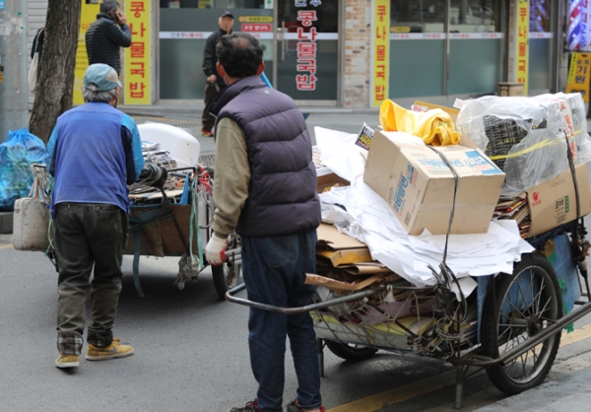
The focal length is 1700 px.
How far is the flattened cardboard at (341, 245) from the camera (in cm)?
775.9
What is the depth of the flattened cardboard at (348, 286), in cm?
741.2
